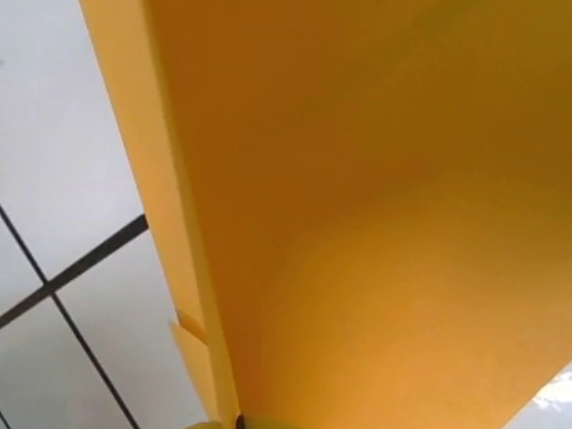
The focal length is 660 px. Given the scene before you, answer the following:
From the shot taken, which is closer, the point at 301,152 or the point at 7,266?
the point at 301,152

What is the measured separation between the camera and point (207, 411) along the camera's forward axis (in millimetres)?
179

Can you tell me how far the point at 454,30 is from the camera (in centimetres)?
9.8

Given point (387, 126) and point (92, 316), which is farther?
point (92, 316)

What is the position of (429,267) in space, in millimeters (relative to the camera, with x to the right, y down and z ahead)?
(24, 9, 113)

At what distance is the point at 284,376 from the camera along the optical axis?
13.6cm

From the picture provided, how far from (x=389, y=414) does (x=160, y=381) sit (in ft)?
0.270

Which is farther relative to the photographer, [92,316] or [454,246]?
[92,316]

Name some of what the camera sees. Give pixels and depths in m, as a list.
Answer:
- paper (391, 174): 0.111 m

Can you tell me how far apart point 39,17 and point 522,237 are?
120 millimetres

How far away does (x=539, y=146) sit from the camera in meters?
0.098

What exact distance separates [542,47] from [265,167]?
51mm

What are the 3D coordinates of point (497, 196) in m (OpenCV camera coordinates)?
(0.032, -0.003, 0.104)

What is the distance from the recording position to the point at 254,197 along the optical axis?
0.416ft

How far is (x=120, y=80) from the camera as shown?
0.140 meters

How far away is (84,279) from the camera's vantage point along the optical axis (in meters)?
0.190

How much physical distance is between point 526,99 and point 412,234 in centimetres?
2.8

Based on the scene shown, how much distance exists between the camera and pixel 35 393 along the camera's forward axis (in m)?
0.244
